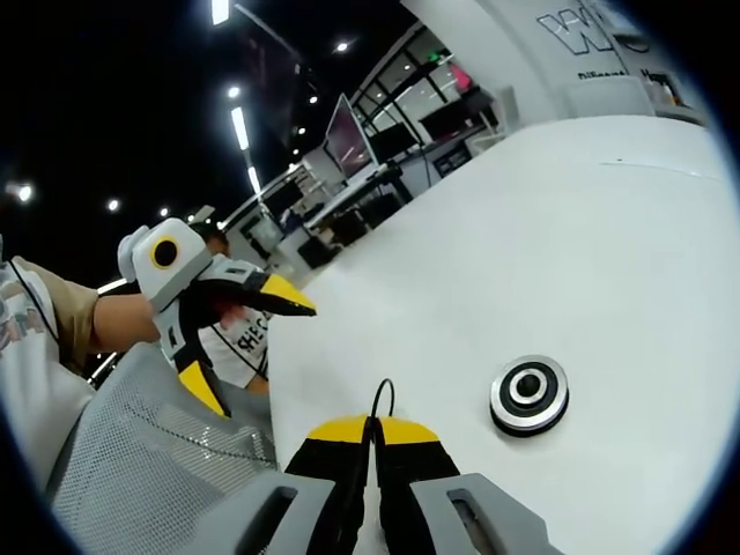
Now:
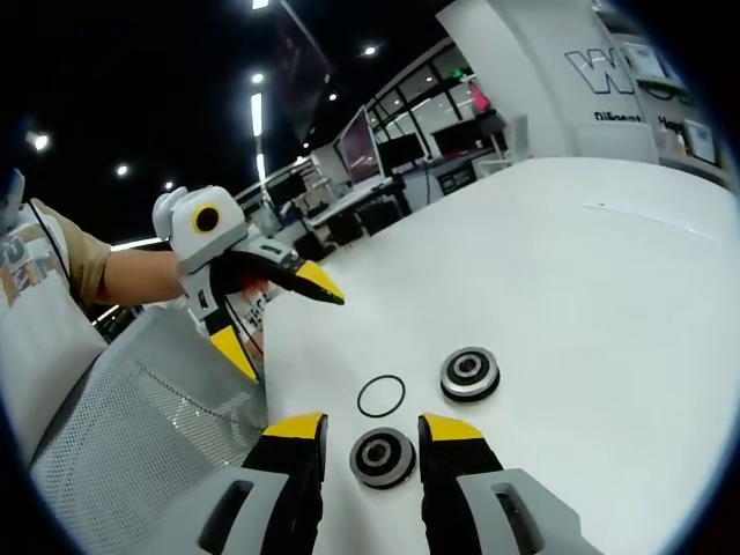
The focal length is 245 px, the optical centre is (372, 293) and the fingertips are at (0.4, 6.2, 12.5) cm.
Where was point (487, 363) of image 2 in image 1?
[554, 380]
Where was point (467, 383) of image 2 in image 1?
[528, 410]
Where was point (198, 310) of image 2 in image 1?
[168, 348]
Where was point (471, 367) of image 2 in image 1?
[534, 387]
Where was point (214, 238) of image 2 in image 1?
[177, 271]
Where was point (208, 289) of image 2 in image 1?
[177, 325]
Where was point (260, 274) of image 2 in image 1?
[234, 299]
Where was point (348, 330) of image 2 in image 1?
[350, 336]
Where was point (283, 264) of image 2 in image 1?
[247, 283]
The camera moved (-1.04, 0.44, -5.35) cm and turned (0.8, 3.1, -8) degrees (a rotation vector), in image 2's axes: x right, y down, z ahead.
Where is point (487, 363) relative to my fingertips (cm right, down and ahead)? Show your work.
In image 1: (554, 380)
Lens distortion: too large to triangulate
Depth by eye ≈ 15.5 cm
Right of the camera ≈ 8.1 cm
Down from the camera ≈ 4.9 cm
From the fingertips = (right, down, depth) - fingertips = (8.1, 4.9, 15.5) - (0.4, 6.2, 12.5) = (7.7, -1.3, 3.0) cm
Would the fingertips close on that exact spot? no
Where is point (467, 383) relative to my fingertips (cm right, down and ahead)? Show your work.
In image 1: (528, 410)
Lens distortion: too large to triangulate
Depth by eye ≈ 15.0 cm
Right of the camera ≈ 6.5 cm
Down from the camera ≈ 6.1 cm
From the fingertips = (right, down, depth) - fingertips = (6.5, 6.1, 15.0) - (0.4, 6.2, 12.5) = (6.1, -0.1, 2.5) cm
Would the fingertips close on that exact spot? no
